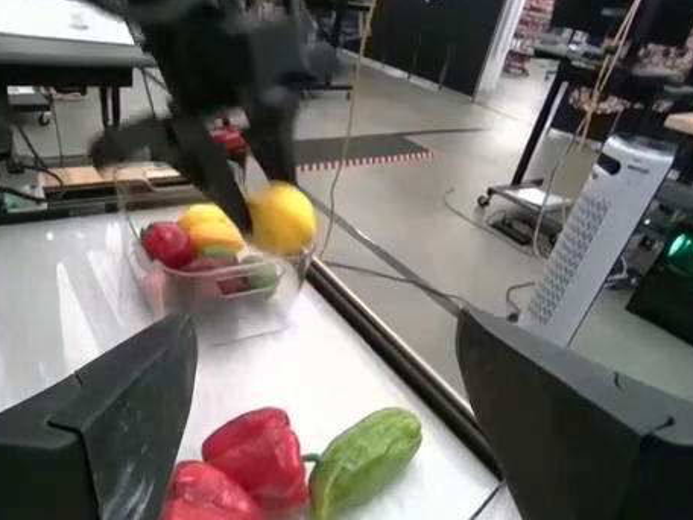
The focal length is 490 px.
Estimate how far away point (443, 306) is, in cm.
233.7
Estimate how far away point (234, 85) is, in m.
0.317
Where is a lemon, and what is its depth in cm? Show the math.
Position in the image: (283, 213)
Edge pixels: (277, 182), (289, 254)
Apparent size = √((289 − 277)² + (254 − 182)²) = 73 px
Physical size ≈ 5.3 cm
Distance = focal length × physical size ÷ apparent size = 490 × 5.3 ÷ 73 = 35.6 cm
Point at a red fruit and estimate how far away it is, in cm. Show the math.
Position in the image: (164, 239)
Edge pixels: (143, 230), (193, 255)
Apparent size = √((193 − 143)² + (255 − 230)²) = 56 px
Physical size ≈ 6.7 cm
Distance = focal length × physical size ÷ apparent size = 490 × 6.7 ÷ 56 = 58.6 cm
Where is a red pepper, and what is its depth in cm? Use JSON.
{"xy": [249, 449], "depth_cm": 36.8}
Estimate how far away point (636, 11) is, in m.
2.176
